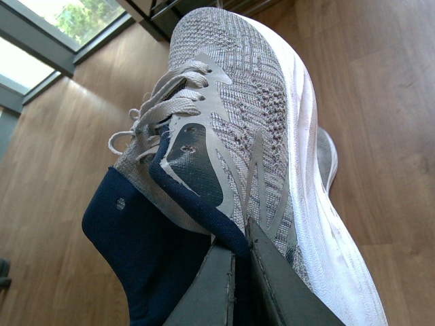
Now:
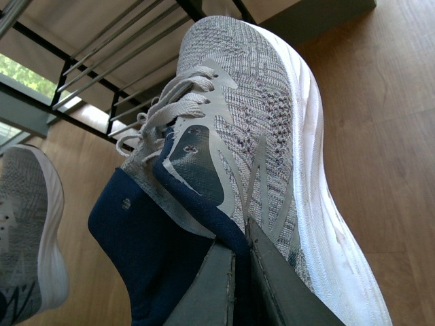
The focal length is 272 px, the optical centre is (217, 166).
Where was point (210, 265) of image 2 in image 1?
on the gripper
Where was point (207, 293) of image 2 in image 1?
on the gripper
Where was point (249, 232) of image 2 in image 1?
on the gripper
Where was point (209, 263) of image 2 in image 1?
on the gripper
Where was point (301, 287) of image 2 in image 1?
on the gripper
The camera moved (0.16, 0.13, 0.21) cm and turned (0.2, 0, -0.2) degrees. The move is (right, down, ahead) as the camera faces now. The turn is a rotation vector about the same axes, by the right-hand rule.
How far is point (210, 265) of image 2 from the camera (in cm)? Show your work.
In image 1: it moves with the camera, so can't triangulate
Depth ≈ 7.2 cm
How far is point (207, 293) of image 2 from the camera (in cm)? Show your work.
In image 1: it moves with the camera, so can't triangulate
Depth ≈ 6.3 cm
